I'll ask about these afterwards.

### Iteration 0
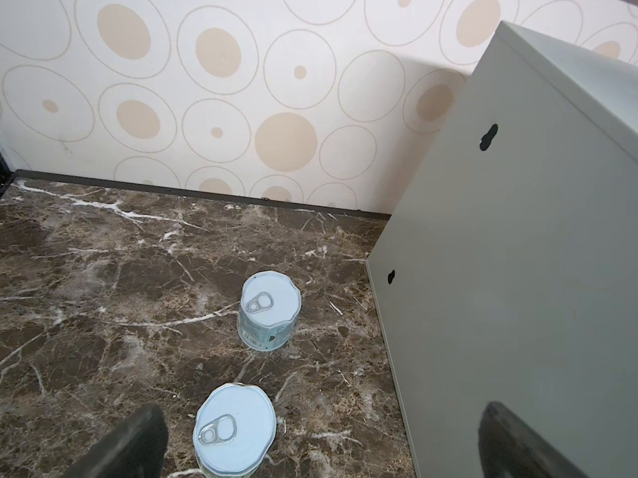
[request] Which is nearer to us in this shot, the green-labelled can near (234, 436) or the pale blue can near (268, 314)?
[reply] the green-labelled can

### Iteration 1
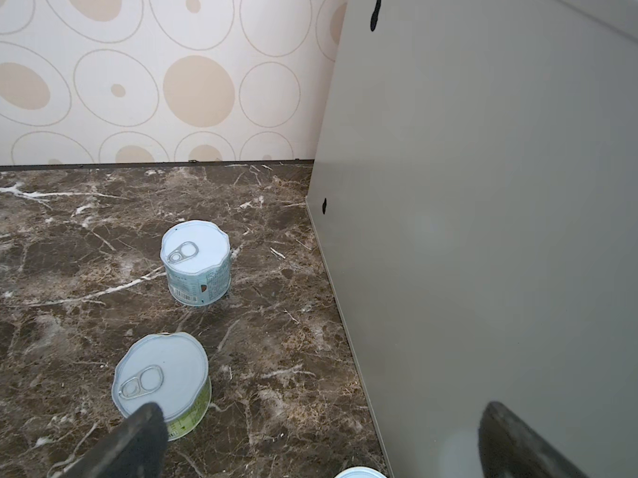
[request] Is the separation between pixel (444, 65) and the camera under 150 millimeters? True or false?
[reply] false
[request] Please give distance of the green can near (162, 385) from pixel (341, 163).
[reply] 278 millimeters
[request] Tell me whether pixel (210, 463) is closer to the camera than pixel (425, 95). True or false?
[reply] false
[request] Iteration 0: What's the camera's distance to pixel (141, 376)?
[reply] 355 millimeters

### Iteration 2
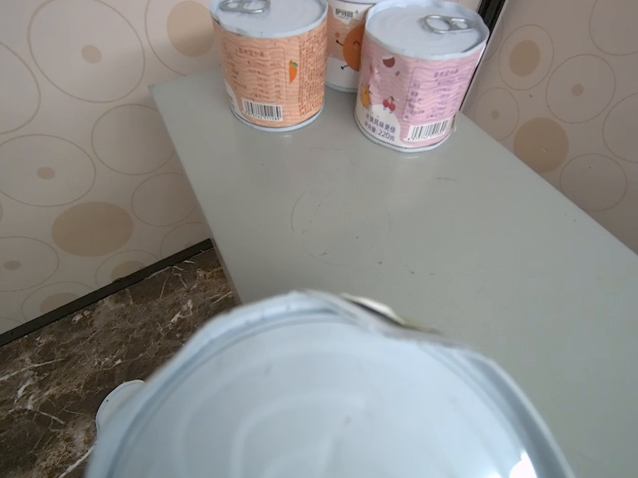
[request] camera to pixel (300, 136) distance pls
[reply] 232 millimeters
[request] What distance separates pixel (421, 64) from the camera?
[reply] 178 millimeters

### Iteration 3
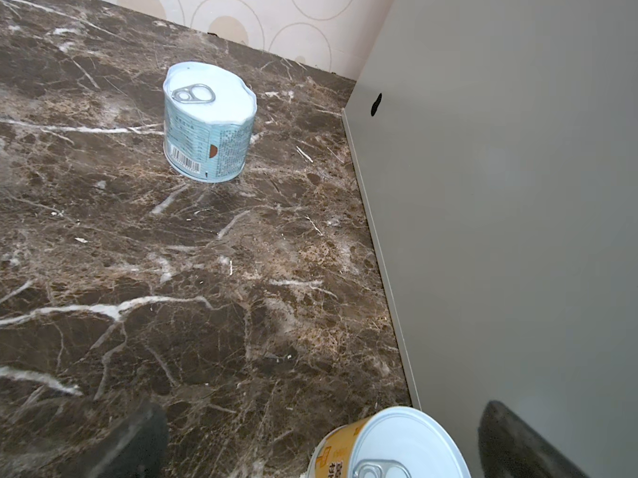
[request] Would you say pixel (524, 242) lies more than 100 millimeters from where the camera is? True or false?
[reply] true

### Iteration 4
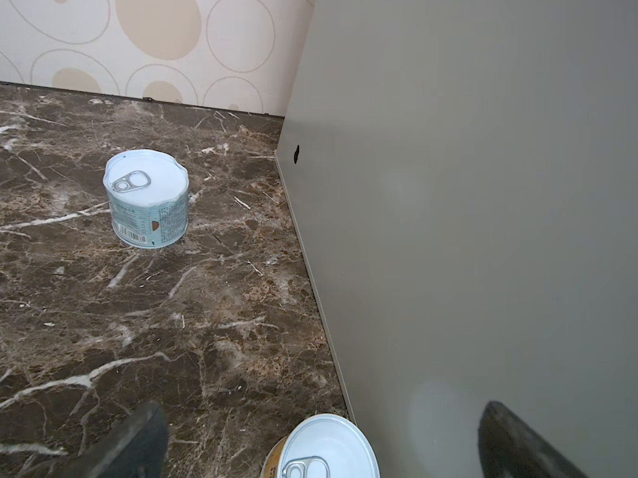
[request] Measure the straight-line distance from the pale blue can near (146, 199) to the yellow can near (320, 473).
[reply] 259 millimeters
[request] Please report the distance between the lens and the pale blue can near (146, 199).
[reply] 297 millimeters
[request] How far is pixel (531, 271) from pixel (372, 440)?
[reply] 199 millimeters
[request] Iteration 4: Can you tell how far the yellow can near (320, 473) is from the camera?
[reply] 215 millimeters

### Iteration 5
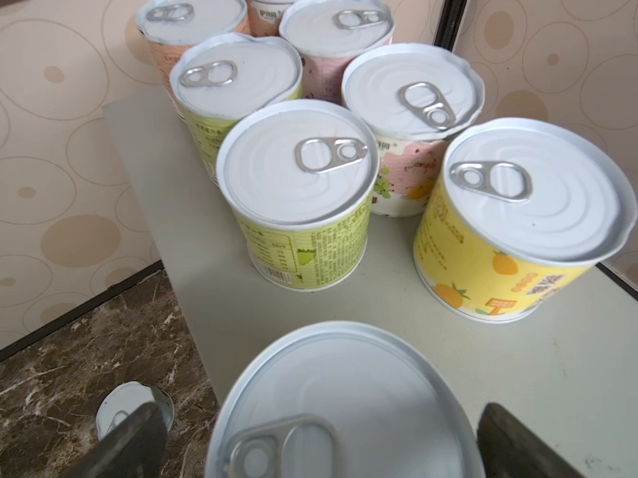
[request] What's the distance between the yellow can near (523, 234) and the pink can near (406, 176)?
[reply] 66 millimeters
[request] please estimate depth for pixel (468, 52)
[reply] 656 millimeters
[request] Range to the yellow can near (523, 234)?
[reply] 123 millimeters
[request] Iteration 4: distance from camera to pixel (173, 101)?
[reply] 522 millimeters
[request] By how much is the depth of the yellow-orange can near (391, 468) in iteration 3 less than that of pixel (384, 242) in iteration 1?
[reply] 133 millimeters
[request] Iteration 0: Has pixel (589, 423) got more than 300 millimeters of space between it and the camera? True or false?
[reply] false
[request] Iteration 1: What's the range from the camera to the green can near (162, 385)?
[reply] 268 millimeters
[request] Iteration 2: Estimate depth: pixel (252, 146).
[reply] 225 millimeters
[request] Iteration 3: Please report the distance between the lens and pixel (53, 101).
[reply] 278 millimeters
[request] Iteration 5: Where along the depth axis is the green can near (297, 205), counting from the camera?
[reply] 134 millimeters
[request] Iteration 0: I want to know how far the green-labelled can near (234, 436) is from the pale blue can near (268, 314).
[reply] 122 millimeters
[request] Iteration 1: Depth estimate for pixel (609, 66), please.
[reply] 120 millimeters
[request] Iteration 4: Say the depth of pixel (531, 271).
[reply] 147 millimeters
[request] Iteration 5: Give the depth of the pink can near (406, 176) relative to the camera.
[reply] 171 millimeters
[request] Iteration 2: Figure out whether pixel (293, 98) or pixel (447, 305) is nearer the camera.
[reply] pixel (447, 305)
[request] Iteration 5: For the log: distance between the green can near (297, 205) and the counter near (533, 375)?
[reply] 136 millimeters
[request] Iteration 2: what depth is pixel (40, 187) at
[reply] 414 millimeters
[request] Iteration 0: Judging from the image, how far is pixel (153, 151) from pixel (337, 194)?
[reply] 329 millimeters
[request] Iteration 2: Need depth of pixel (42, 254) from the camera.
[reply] 475 millimeters
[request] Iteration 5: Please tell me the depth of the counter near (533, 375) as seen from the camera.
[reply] 151 millimeters
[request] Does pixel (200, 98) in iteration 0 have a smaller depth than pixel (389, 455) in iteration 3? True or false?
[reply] false
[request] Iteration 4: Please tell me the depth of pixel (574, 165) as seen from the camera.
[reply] 130 millimeters
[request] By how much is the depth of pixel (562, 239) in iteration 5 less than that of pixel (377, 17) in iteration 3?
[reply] 369 millimeters
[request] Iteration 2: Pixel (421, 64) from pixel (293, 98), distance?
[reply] 85 millimeters
